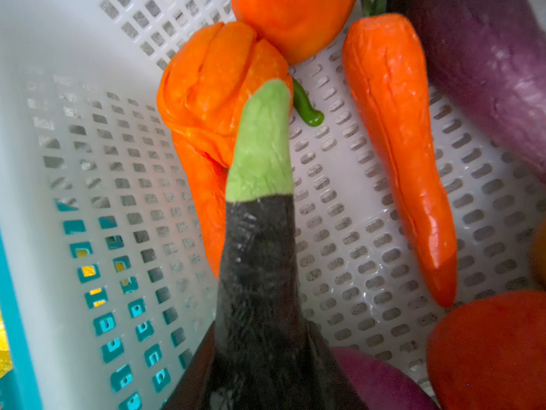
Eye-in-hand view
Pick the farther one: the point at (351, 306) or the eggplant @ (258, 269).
the point at (351, 306)
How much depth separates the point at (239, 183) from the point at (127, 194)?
~54 millimeters
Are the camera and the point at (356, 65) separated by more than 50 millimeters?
yes
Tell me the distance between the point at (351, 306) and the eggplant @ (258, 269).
~103 millimeters
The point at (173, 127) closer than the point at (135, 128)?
yes
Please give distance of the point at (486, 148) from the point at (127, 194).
~201 millimeters
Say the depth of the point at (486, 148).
~134 millimeters
